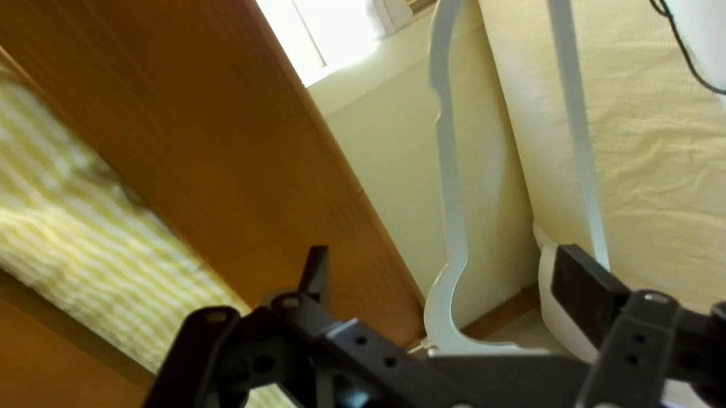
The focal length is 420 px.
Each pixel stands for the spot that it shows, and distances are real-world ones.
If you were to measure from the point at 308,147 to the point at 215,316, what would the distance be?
4.64 inches

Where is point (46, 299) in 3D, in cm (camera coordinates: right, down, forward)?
(-16.8, 4.9, 21.9)

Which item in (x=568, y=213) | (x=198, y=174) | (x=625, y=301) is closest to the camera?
(x=625, y=301)

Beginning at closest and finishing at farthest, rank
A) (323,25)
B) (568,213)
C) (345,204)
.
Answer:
(345,204), (323,25), (568,213)

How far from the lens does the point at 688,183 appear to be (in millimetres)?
891

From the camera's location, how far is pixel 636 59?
843 mm

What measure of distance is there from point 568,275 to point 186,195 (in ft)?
0.560

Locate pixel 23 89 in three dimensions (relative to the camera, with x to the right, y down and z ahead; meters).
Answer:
(-0.137, -0.047, 0.167)

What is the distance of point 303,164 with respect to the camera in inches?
8.33

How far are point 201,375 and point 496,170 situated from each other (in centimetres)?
158.7

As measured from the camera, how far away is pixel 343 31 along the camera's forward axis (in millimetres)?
1212

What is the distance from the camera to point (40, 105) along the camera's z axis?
0.563ft

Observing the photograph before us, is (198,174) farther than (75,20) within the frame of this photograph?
Yes

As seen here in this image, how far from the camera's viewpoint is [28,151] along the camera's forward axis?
0.564ft

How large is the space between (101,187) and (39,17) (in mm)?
72

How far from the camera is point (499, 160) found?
1559 millimetres

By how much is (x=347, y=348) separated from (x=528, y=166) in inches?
62.69

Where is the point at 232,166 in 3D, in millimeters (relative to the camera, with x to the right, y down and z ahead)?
(-65, -20, 202)

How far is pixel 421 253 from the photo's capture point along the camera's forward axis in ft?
5.396

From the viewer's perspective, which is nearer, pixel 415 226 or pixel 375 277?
pixel 375 277

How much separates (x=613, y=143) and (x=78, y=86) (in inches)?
45.36

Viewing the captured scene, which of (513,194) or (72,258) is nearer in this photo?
(72,258)

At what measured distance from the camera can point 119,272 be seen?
0.216 m
